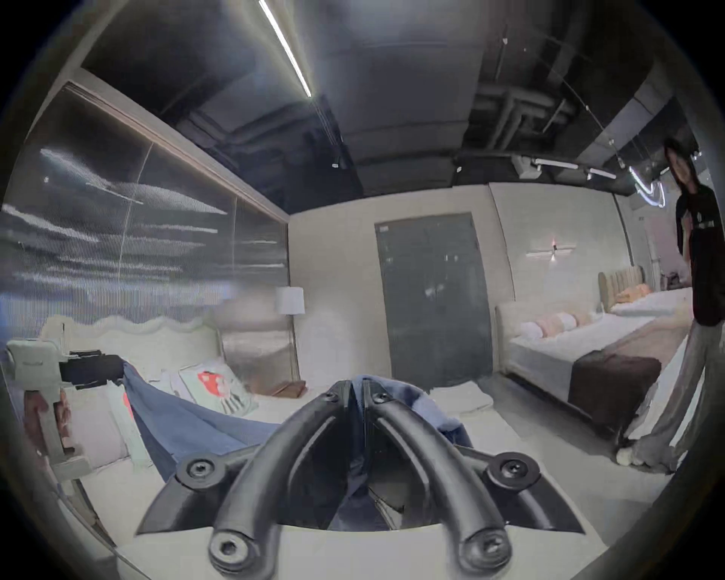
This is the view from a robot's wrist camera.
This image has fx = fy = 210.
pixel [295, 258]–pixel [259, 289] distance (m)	0.96
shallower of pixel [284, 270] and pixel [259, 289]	pixel [259, 289]
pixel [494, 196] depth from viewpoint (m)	2.67
